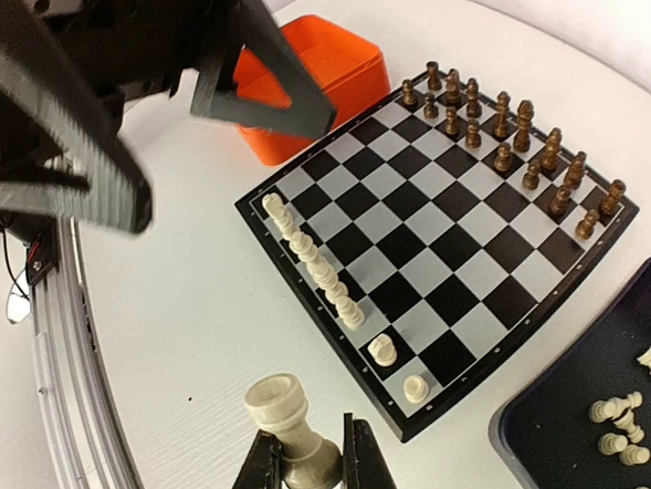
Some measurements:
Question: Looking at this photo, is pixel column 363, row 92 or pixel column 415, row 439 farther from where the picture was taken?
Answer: pixel column 363, row 92

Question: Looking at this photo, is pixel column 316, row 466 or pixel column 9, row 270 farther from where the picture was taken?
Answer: pixel column 9, row 270

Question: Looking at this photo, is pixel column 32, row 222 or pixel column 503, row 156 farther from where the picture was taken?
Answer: pixel column 32, row 222

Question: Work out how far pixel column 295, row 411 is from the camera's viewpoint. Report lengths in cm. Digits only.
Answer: 8.1

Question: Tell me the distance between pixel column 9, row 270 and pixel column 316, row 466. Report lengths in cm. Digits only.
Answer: 66.9

